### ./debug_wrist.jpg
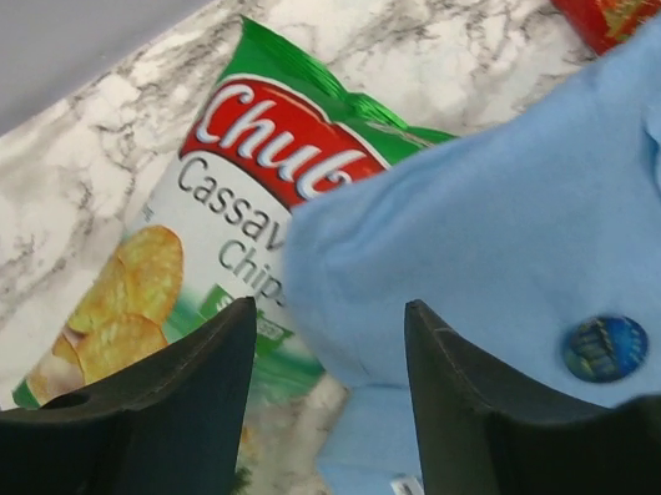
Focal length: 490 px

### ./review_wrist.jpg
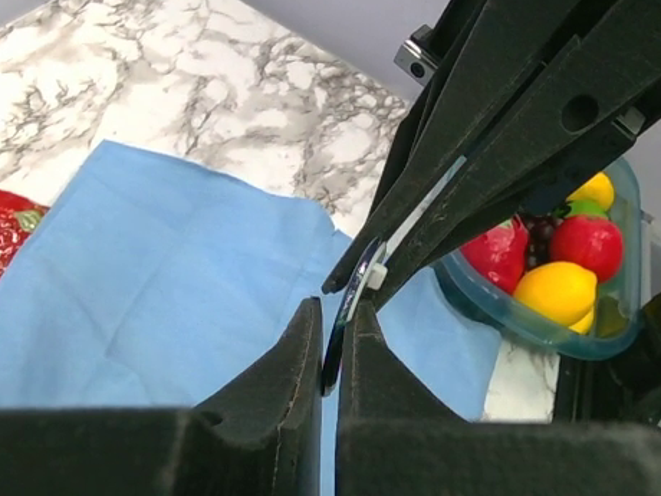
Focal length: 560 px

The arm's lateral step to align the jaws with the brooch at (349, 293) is 3 mm right.
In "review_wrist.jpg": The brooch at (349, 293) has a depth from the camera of 145 mm.
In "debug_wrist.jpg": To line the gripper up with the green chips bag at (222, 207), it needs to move 53 mm left.
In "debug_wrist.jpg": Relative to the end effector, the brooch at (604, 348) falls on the right.
